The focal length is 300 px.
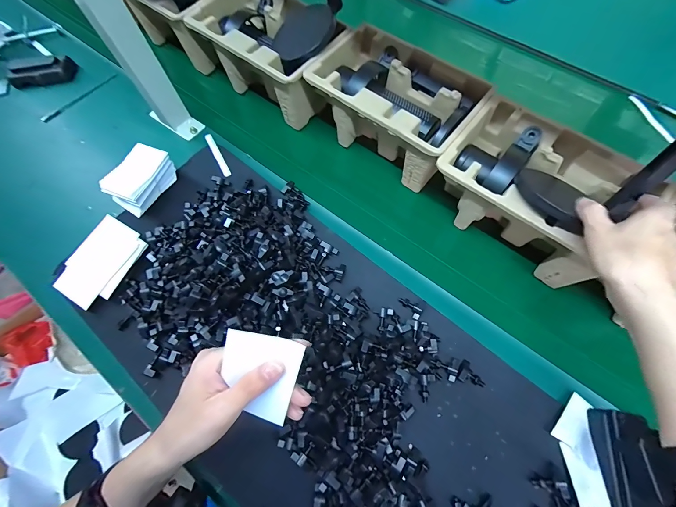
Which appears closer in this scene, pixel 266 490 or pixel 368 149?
pixel 266 490

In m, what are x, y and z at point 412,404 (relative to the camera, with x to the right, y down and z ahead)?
(0.084, 0.171, 0.345)

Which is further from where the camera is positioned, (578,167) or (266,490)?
(578,167)

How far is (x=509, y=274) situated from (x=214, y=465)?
1.464 ft

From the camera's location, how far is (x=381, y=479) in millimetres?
308

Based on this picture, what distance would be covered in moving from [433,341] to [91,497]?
1.161 ft

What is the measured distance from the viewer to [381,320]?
1.253 feet

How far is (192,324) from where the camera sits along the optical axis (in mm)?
363

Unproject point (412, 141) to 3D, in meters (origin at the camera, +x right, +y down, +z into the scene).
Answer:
(0.093, -0.139, 0.380)

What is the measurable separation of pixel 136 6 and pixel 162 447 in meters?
0.680

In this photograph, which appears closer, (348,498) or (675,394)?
(675,394)

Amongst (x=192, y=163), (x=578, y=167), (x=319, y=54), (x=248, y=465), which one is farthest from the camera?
(x=192, y=163)

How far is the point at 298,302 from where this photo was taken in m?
0.366

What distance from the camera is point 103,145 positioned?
63.4 cm

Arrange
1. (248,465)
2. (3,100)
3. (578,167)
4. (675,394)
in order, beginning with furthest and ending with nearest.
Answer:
1. (3,100)
2. (578,167)
3. (248,465)
4. (675,394)

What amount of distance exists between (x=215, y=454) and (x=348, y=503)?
15.5 cm

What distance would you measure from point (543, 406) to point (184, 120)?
0.640 meters

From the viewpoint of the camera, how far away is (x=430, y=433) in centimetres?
33.9

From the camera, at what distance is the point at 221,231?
0.402 metres

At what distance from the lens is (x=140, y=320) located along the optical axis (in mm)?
379

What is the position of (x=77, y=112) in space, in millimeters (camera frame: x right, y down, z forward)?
(-474, -255, 553)

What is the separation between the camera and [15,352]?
78.3 cm

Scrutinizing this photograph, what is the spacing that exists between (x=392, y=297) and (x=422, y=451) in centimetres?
17.3
